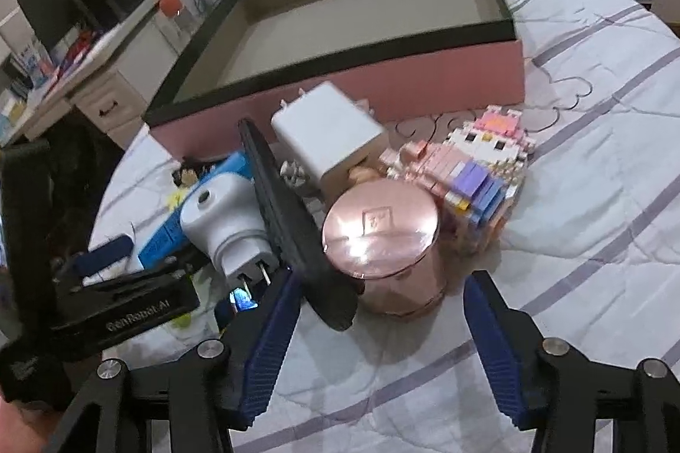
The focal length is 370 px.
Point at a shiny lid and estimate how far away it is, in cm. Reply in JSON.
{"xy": [381, 226], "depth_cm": 13.4}
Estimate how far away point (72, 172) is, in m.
1.207
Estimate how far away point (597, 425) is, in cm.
10.5
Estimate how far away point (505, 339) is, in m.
0.079
